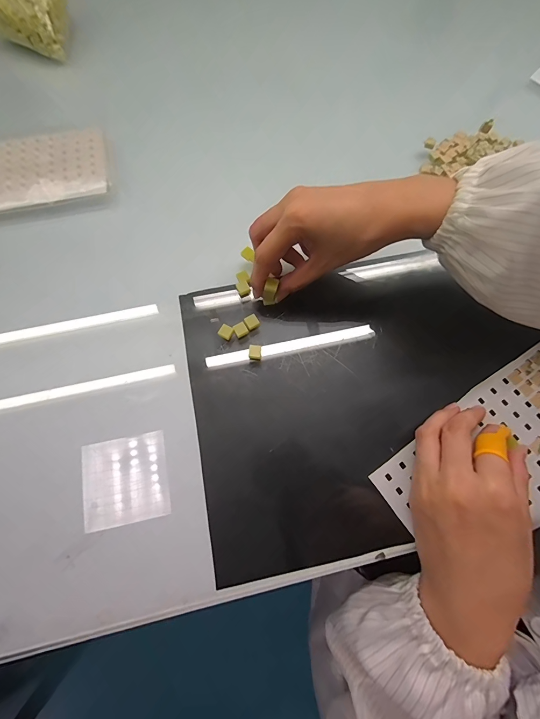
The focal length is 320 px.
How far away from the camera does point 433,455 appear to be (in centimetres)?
21.8

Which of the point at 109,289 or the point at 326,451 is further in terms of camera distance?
the point at 109,289

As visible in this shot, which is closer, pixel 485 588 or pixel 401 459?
pixel 485 588

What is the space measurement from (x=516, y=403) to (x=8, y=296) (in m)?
1.14

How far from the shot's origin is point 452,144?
35.2 cm

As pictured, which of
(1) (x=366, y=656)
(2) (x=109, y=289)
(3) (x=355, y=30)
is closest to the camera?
(1) (x=366, y=656)

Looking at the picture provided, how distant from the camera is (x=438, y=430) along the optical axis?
0.23m

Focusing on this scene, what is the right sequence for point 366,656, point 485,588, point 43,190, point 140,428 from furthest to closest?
point 140,428 → point 43,190 → point 366,656 → point 485,588

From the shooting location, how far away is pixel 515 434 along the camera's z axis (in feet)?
0.84

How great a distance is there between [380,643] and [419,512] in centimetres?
9.6

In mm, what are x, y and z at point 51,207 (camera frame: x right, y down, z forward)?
(-222, -154, 326)

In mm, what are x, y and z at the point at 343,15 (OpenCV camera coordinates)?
(148, -690, 642)

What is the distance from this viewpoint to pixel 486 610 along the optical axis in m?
0.19

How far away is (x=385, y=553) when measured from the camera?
0.763 feet

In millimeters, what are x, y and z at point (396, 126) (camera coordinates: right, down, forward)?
(288, -534, 732)

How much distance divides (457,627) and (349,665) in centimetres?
9.7

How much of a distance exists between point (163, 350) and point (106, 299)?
23.6cm

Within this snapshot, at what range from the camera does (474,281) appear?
0.23 meters

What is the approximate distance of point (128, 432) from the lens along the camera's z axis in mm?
2367

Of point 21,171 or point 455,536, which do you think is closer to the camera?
point 455,536

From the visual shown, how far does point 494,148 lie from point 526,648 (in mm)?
499

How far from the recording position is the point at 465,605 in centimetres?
19.2

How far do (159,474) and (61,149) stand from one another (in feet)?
8.19
